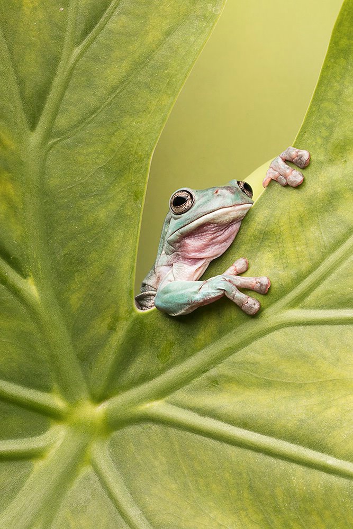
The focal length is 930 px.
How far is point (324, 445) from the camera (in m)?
0.274
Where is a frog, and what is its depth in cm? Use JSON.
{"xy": [208, 242], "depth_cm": 30.1}
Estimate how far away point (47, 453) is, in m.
0.297
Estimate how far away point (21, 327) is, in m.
0.295
